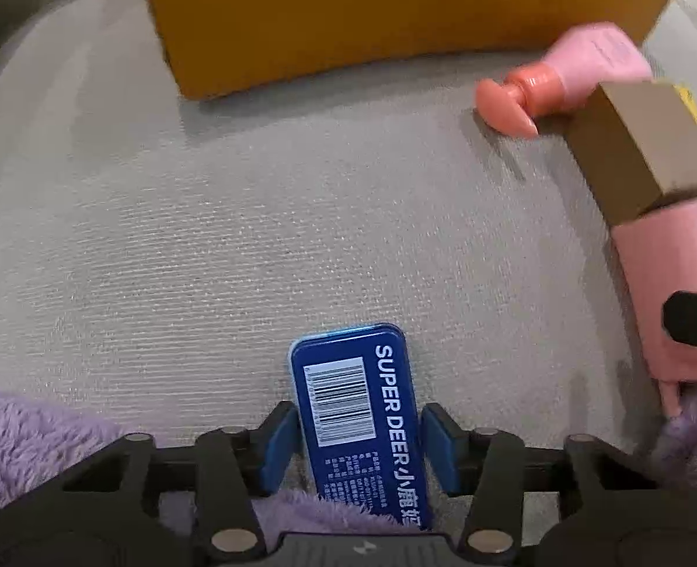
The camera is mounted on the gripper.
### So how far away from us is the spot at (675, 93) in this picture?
148 mm.

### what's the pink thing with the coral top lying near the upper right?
a pump bottle

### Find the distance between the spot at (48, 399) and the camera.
158 mm.

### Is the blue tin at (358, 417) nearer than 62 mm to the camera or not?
No.

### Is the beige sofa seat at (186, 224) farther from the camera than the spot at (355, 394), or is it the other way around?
The beige sofa seat at (186, 224).

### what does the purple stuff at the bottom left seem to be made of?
it looks like soft, fluffy fabric.

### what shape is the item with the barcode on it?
it's a rectangle with rounded corners.

